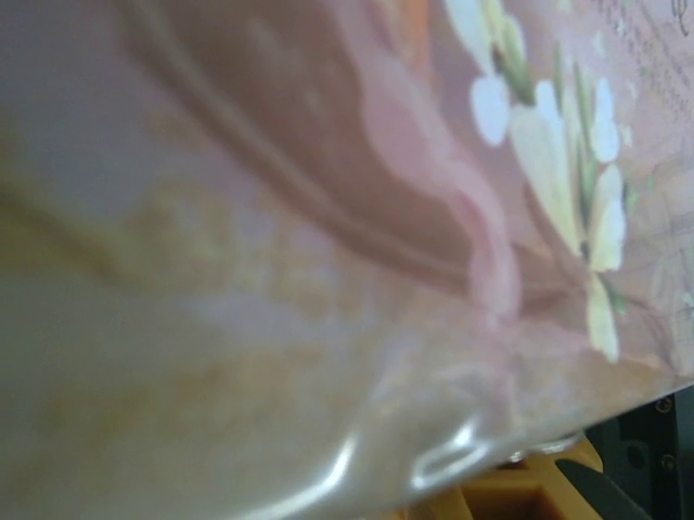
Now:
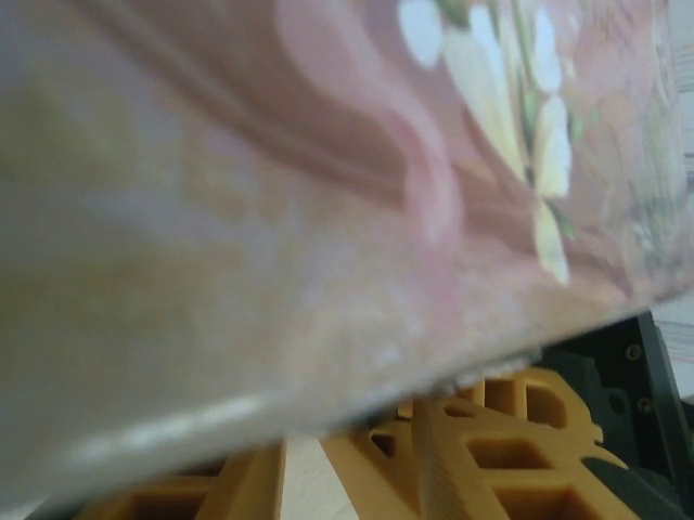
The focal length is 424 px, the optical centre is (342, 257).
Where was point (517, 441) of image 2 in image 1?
on the gripper
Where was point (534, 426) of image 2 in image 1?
on the gripper
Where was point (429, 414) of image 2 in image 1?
on the gripper
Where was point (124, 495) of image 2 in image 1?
on the gripper
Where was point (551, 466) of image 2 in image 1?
on the gripper
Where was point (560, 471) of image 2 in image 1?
on the gripper
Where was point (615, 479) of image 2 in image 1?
on the gripper
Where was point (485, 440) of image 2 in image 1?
on the gripper
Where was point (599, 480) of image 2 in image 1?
on the gripper
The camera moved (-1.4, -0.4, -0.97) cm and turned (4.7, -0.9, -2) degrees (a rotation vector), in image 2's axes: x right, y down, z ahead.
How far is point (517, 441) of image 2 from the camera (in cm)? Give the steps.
Match in image 1: it moves with the camera, so can't triangulate
Depth ~ 7.0 cm
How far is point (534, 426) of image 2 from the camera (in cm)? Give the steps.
Match in image 1: it moves with the camera, so can't triangulate
Depth ~ 7.3 cm
